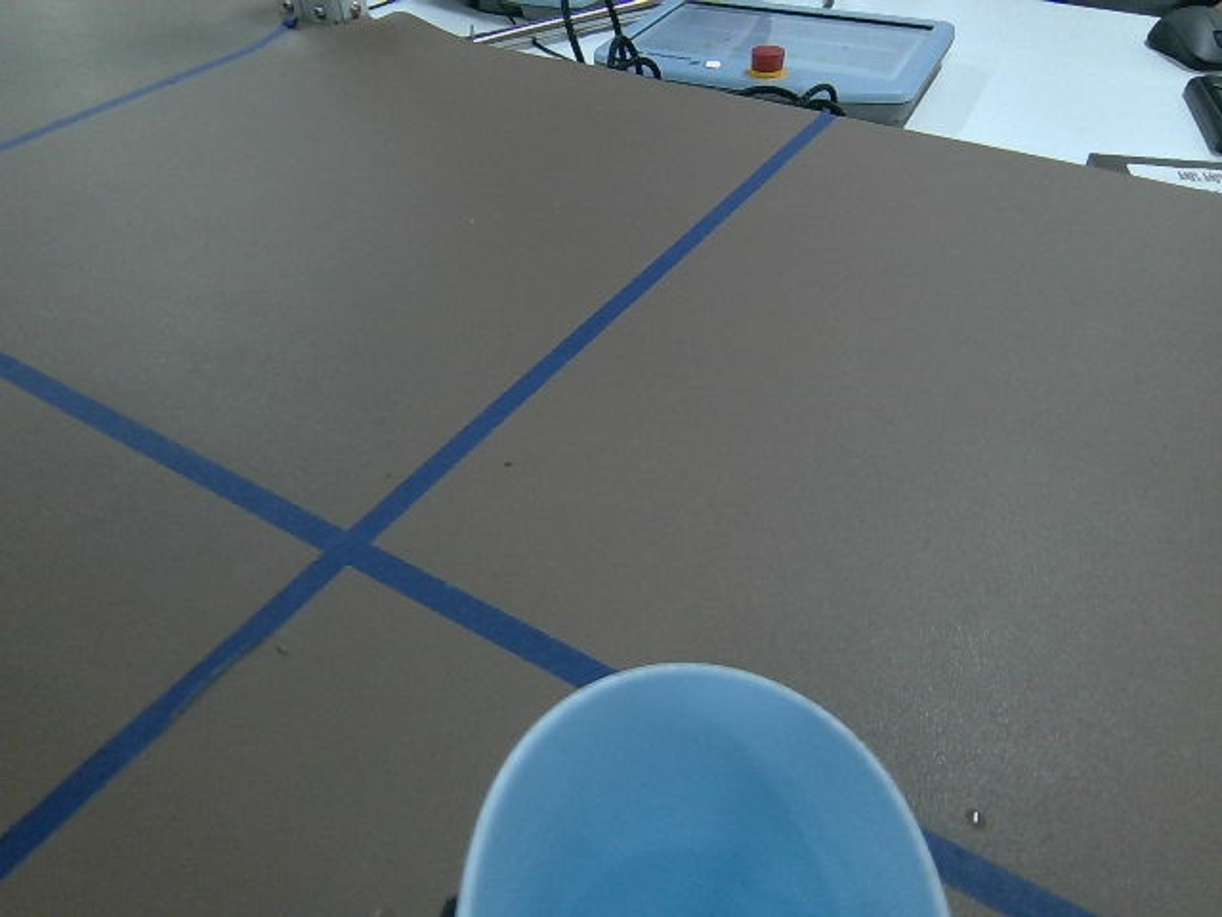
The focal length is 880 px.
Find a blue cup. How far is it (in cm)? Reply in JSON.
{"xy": [676, 791], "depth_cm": 14.9}
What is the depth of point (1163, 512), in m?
0.282
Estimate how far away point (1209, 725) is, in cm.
22.6
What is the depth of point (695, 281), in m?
0.391
